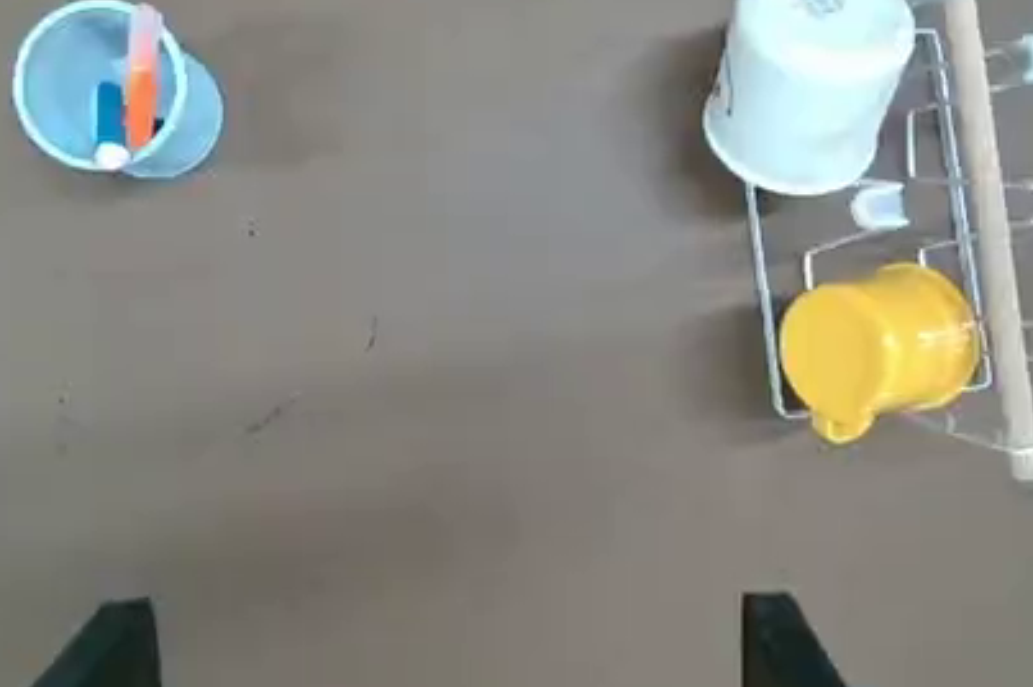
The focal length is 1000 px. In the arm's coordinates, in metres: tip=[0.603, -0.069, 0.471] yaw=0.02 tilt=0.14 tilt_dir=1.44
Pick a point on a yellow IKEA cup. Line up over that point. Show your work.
Yellow IKEA cup: at (883, 344)
Going straight down, the gripper lands at: (488, 355)
Error right in the image ≈ 0.185 m
Error up in the image ≈ 0.015 m
Image right, in the arm's axes = (cos(yaw), sin(yaw)) = (cos(0.02), sin(0.02)) = (1.000, 0.020)
Image up, in the arm's axes = (-sin(yaw), cos(yaw)) = (-0.020, 1.000)
Move = error right · image right + error up · image up = 0.185 · (1.000, 0.020) + 0.015 · (-0.020, 1.000) = (0.185, 0.019) m
Goal = tip + move = (0.603, -0.069) + (0.185, 0.019) = (0.788, -0.050) m
Length of the move = √(0.185² + 0.019²) = 0.186 m
Lined up before moving (within 0.02 m)? 0.186 ≥ 0.02, so no
